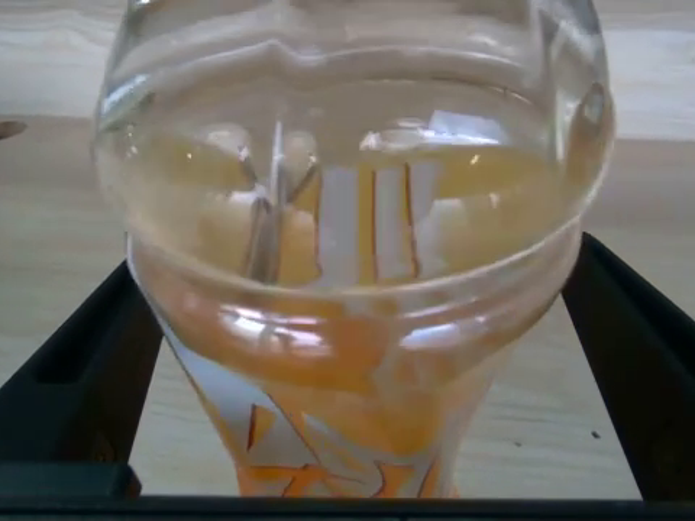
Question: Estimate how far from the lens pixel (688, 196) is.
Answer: 13.4 inches

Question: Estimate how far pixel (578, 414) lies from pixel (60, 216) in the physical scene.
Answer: 14.1 inches

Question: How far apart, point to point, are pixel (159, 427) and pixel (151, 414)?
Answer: 0.4 inches

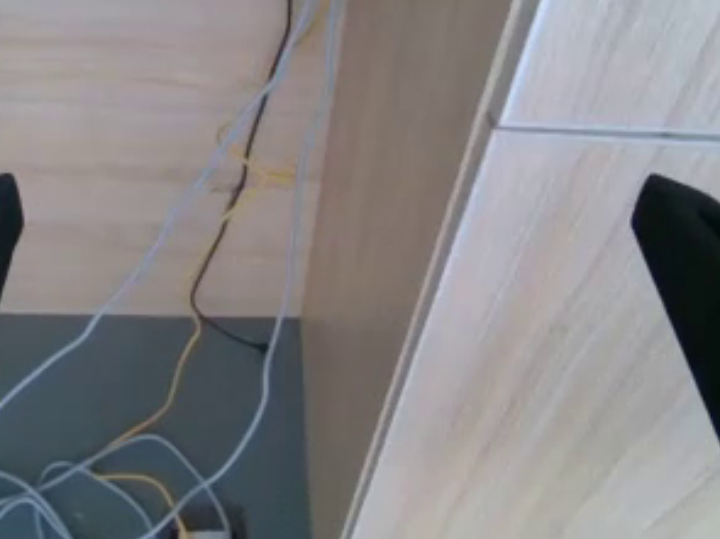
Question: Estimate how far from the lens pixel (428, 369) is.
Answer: 24.3 inches

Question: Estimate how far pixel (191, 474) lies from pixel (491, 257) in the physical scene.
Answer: 30.0 inches

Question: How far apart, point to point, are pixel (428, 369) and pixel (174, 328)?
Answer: 29.6 inches

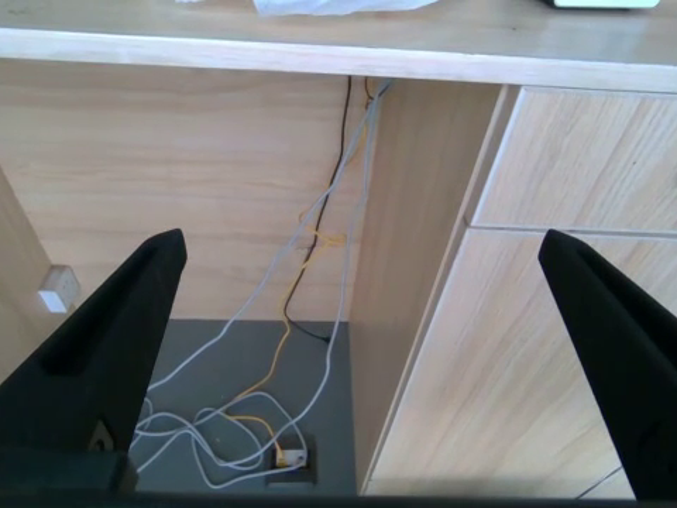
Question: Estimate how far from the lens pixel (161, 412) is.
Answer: 43.9 inches

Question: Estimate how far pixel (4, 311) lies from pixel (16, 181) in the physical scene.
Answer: 10.4 inches

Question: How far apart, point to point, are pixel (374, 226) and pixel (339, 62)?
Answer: 23.0 inches

